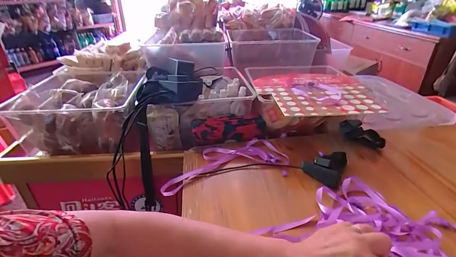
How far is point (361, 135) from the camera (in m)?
0.58
